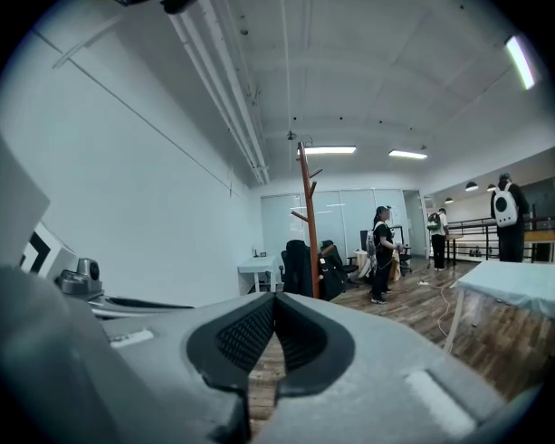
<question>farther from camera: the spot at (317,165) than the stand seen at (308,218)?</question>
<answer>yes</answer>
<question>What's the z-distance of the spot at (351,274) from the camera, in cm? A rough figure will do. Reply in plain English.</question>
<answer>The spot at (351,274) sits 295 cm from the camera.</answer>
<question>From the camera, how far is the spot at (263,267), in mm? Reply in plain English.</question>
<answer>From where the picture was taken, the spot at (263,267) is about 2210 mm away.</answer>
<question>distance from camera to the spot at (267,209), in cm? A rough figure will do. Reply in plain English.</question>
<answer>Seen from the camera, the spot at (267,209) lies at a depth of 348 cm.</answer>
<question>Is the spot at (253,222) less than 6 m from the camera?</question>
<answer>yes</answer>
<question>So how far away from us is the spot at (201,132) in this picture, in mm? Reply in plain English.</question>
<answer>The distance from the camera to the spot at (201,132) is 1375 mm.</answer>
